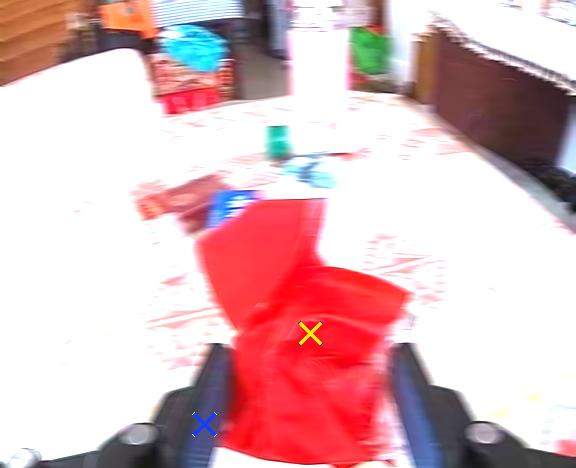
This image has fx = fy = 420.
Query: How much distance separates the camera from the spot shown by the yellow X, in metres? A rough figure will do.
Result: ~0.11 meters
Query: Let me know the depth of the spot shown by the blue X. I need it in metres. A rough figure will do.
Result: ~0.09 meters
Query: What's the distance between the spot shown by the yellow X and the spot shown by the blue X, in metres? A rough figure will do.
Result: ~0.04 meters
